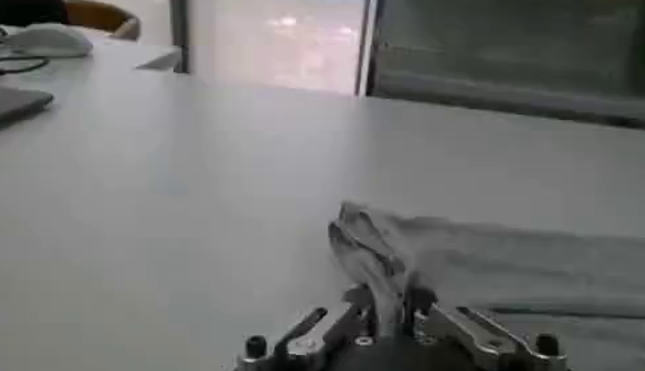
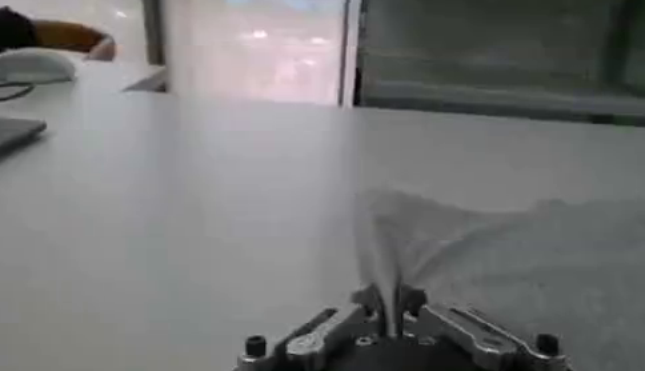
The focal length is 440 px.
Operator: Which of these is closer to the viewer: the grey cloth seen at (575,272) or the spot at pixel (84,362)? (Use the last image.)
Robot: The spot at pixel (84,362)
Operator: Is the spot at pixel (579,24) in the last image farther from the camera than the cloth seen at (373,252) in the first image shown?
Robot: Yes
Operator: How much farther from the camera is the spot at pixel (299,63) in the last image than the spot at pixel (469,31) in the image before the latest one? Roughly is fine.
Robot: 0.28 meters
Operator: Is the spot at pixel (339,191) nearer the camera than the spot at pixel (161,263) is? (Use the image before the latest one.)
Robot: No
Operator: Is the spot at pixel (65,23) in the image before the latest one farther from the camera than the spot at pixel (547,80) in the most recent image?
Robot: Yes
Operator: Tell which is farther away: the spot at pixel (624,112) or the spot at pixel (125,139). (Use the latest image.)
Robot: The spot at pixel (624,112)
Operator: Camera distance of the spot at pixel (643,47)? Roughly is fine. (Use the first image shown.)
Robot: 1.38 meters
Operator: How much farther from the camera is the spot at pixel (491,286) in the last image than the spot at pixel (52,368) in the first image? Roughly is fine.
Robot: 0.06 meters
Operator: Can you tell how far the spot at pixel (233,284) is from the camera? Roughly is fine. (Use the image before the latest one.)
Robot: 0.23 meters
